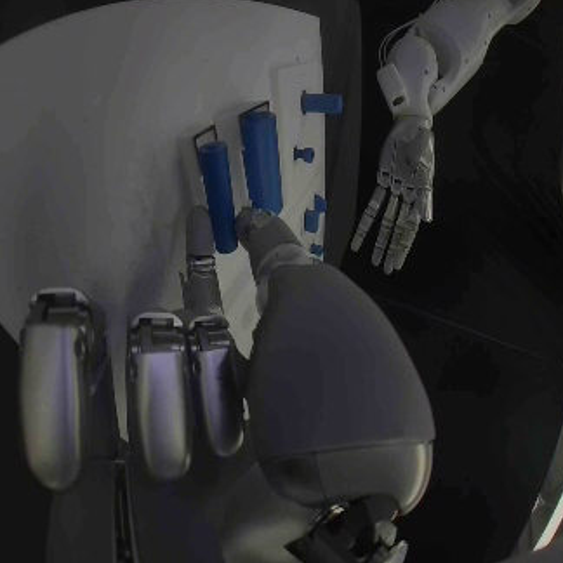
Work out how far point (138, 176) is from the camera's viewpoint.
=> Roughly 0.099 meters.
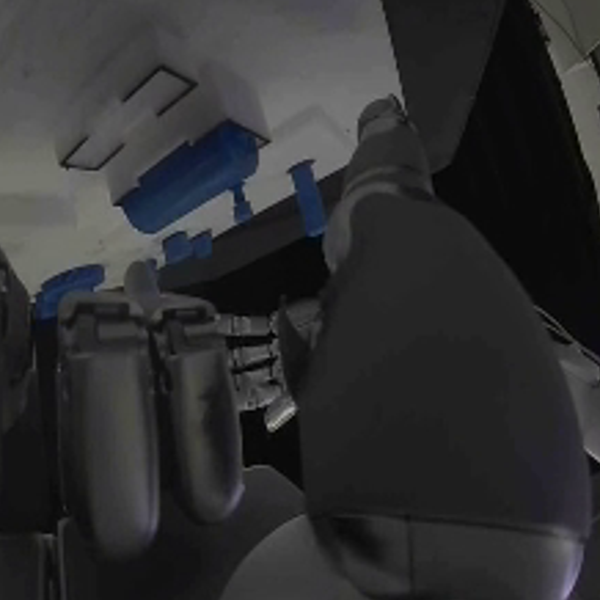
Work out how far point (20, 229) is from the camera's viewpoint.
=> Roughly 0.147 meters.
